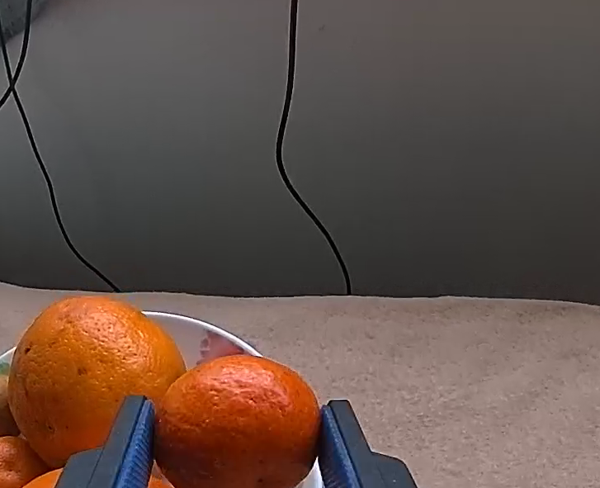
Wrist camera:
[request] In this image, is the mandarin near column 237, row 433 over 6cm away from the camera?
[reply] Yes
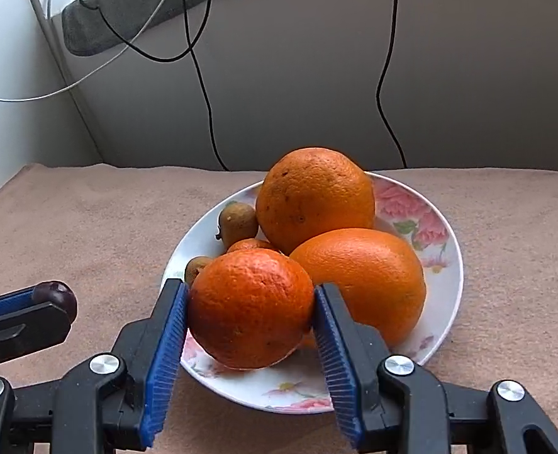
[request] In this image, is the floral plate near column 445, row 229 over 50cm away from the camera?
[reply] No
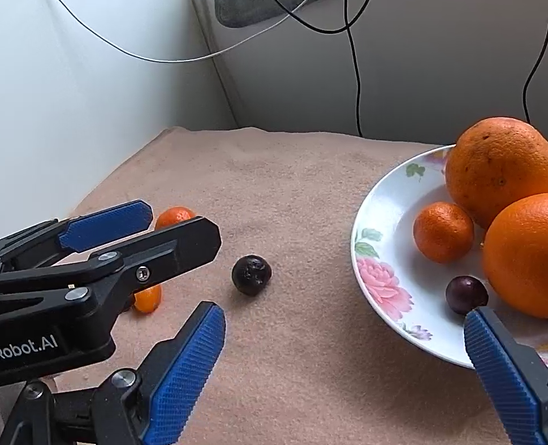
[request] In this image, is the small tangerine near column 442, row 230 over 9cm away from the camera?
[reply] Yes
